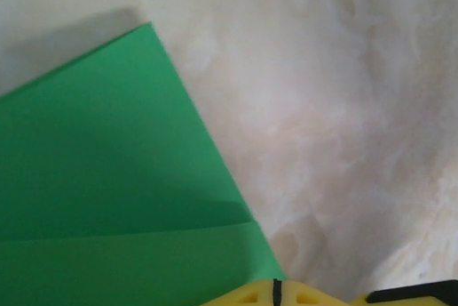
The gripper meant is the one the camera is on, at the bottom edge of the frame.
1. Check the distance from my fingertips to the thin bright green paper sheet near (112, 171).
0.053 meters
